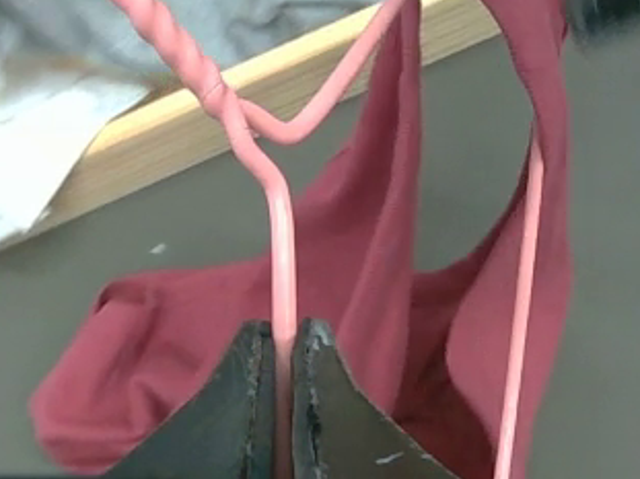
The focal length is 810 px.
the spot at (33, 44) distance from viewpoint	0.447 meters
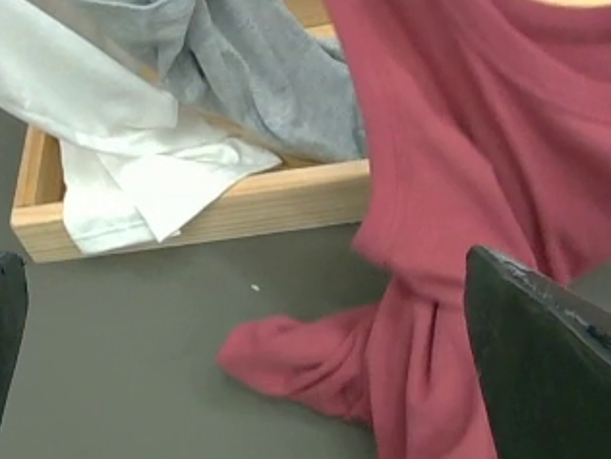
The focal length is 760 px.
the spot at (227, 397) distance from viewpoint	0.492 meters
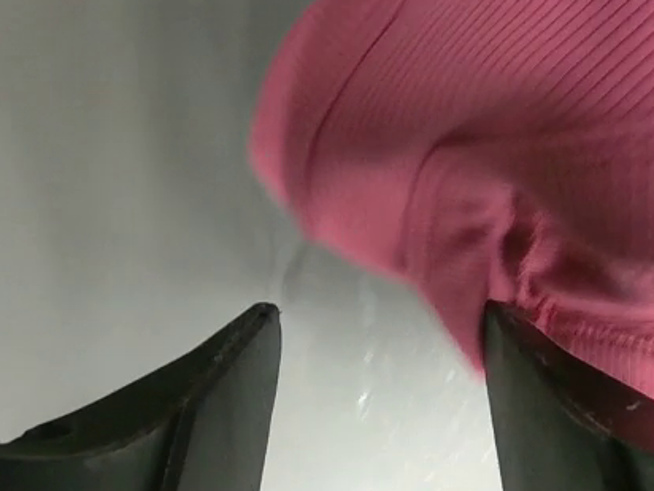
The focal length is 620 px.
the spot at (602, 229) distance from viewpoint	0.099 meters
